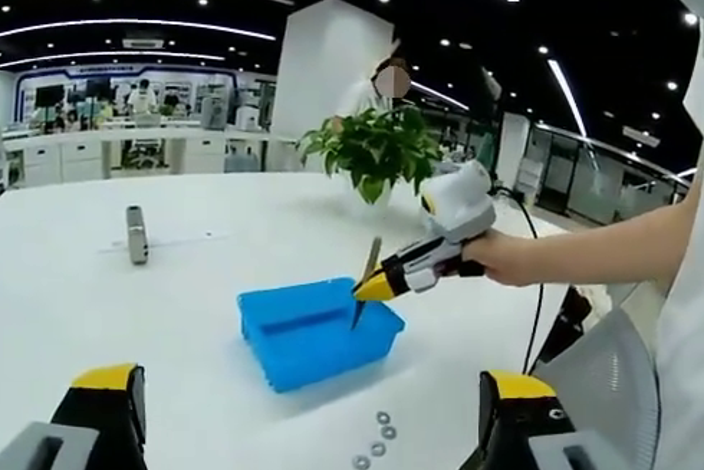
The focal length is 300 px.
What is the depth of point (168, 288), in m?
0.406
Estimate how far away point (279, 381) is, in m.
0.263
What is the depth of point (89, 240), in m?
0.480
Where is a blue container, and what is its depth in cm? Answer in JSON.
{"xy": [300, 337], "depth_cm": 35.8}
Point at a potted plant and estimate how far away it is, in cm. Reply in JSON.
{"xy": [377, 147], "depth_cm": 71.1}
